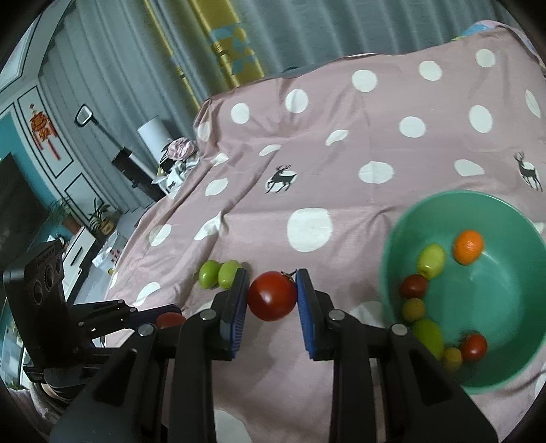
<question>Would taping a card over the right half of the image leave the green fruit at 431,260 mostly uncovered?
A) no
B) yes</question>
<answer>A) no</answer>
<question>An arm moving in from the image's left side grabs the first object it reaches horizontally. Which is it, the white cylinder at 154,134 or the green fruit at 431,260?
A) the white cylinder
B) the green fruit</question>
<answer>A) the white cylinder</answer>
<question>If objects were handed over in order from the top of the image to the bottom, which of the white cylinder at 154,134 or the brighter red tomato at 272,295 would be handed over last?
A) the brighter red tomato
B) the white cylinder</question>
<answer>A) the brighter red tomato</answer>
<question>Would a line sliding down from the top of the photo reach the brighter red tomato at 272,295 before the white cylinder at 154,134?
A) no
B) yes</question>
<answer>A) no</answer>
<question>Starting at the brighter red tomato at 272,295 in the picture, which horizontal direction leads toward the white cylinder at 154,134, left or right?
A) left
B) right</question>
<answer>A) left</answer>
